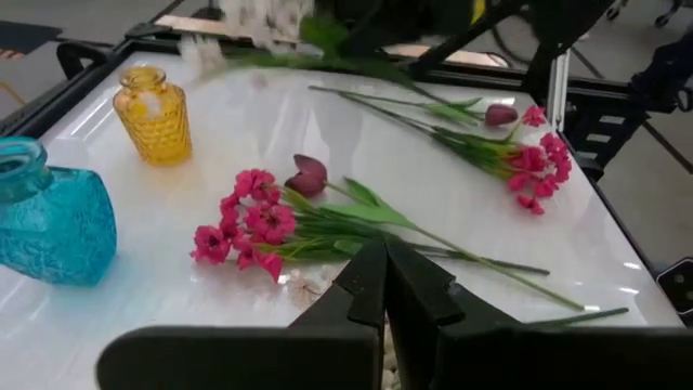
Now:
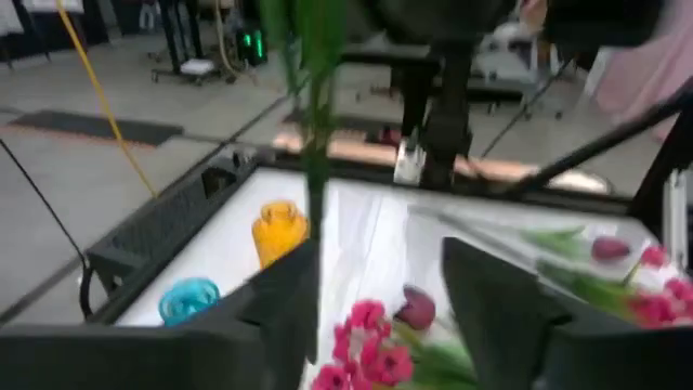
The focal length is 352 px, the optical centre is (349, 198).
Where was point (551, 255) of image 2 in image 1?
[447, 123]
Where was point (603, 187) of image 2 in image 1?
[502, 65]
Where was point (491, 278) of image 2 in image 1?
on the gripper
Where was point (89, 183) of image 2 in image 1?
out of view
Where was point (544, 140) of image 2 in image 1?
hidden
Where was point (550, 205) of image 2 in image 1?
[451, 81]
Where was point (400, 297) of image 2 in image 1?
[294, 169]
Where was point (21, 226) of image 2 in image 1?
out of view
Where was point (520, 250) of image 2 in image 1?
[418, 121]
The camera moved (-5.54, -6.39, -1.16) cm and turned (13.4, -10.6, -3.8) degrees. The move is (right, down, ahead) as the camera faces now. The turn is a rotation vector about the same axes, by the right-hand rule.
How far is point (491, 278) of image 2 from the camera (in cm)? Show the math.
Match in image 1: it moves with the camera, so can't triangulate
Depth: about 7.8 cm
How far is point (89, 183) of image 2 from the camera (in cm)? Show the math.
Match in image 1: out of view, so can't triangulate
Depth: about 228.6 cm
